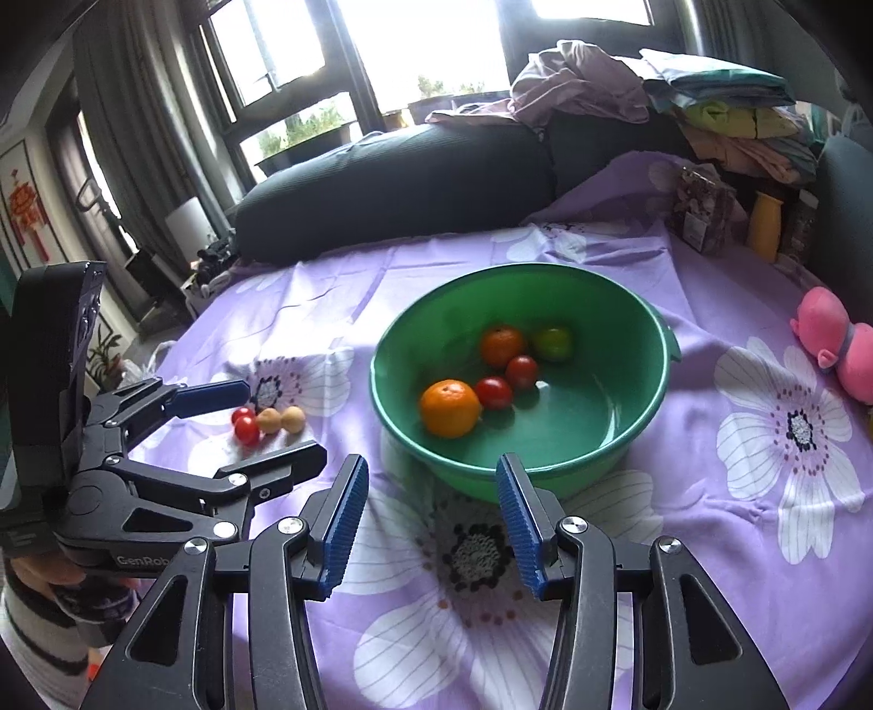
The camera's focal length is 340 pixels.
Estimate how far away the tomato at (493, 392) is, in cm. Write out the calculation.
Real span ≈ 2.9 cm
Endpoints: (475, 392), (512, 392)
Apparent span = 512 − 475 = 37 px
Distance from the camera = focal length × real span ÷ apparent span = 340 × 2.9 ÷ 37 = 26.6 cm
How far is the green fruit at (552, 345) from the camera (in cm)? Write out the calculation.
Real span ≈ 2.9 cm
Endpoints: (552, 327), (552, 361)
Apparent span = 361 − 327 = 34 px
Distance from the camera = focal length × real span ÷ apparent span = 340 × 2.9 ÷ 34 = 29.0 cm
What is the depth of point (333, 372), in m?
0.326
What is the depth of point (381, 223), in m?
0.600
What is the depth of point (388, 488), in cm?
20.9
